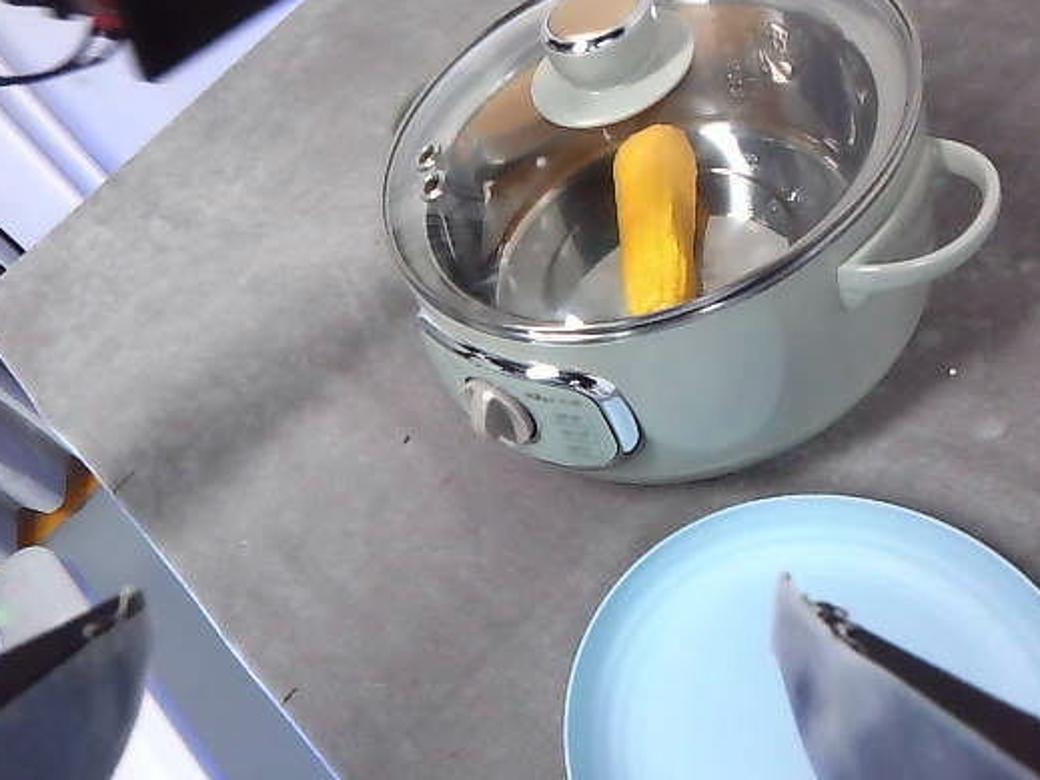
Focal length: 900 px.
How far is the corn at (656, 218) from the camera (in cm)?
48.2
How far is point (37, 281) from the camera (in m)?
0.790
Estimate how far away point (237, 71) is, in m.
0.855
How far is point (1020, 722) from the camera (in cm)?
9.5
